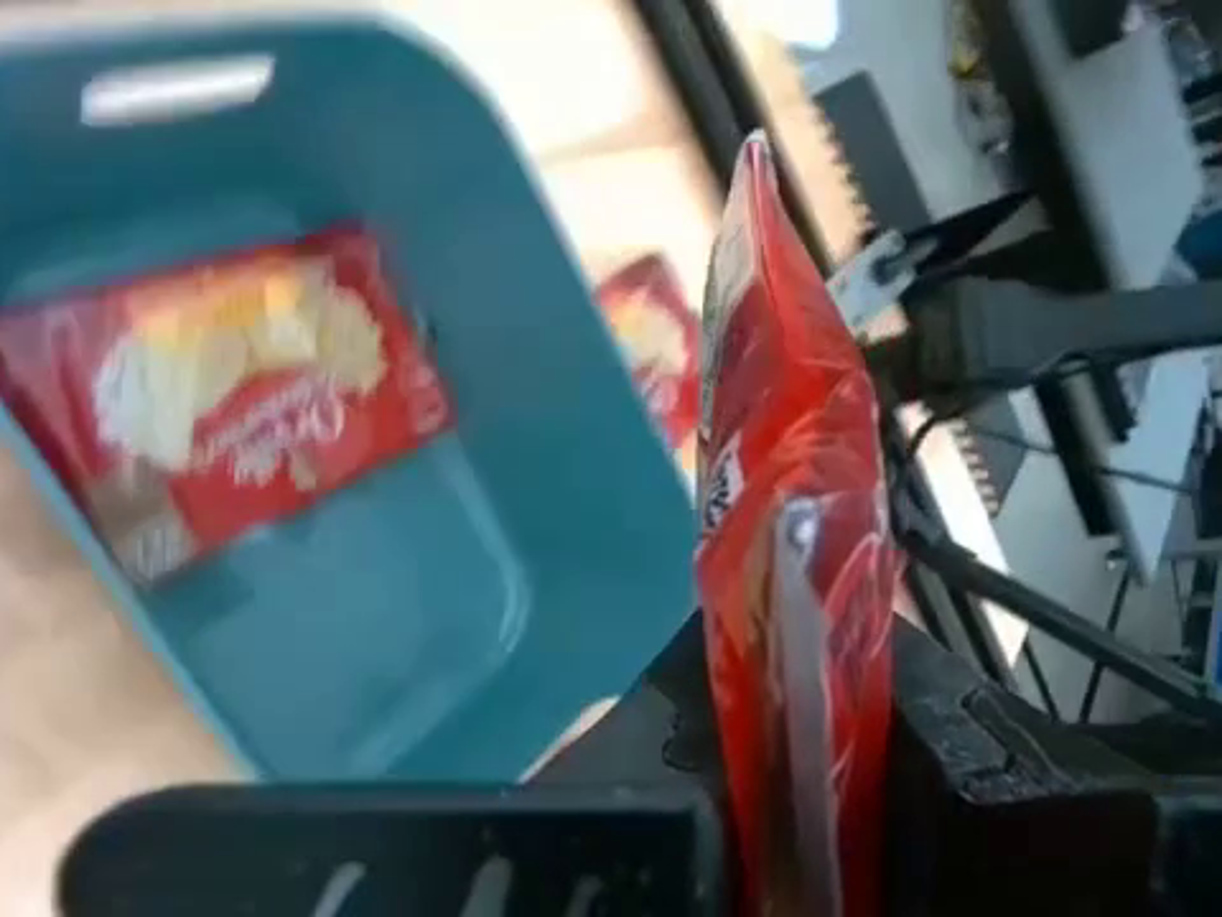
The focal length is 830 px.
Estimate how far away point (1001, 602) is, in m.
0.660
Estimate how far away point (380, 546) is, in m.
0.370
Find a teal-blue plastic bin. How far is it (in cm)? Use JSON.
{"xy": [400, 635], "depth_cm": 37.1}
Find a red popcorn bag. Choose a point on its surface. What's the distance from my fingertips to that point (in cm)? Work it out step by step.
Where the fingertips would meet: at (785, 611), depth ≈ 11.0 cm
Red popcorn bag: at (220, 383), depth ≈ 31.3 cm
Ahead = object depth - fingertip depth = 31.3 - 11.0 = 20.3 cm
Right of the fingertips ≈ -19.7 cm
Down from the fingertips ≈ -5.1 cm
Straight-line distance = sqrt(ahead^2 + right^2 + down^2) = sqrt(20.3^2 + (-19.7)^2 + (-5.1)^2) = 28.7 cm
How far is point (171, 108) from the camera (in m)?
0.270
